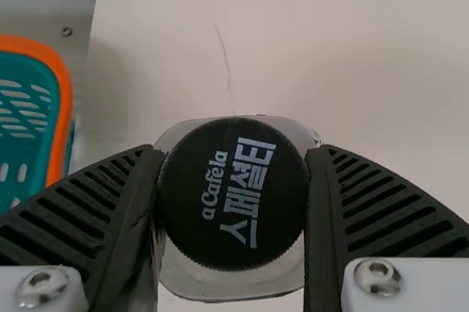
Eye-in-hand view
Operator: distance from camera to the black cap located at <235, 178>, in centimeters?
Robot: 10.3 centimeters
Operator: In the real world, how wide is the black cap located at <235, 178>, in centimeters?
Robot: 3.7 centimeters
